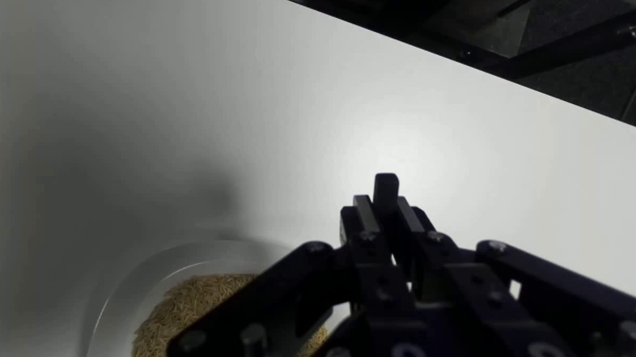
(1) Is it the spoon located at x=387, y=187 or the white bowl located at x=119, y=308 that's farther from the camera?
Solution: white bowl
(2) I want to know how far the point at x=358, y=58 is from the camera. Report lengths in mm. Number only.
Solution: 317
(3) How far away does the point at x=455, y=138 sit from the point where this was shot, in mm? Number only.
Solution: 337
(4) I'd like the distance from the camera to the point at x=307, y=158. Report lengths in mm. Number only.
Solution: 314
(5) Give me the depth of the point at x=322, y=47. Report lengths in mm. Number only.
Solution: 312
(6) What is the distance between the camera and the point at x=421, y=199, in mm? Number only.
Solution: 334
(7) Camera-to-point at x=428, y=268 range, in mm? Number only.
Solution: 115
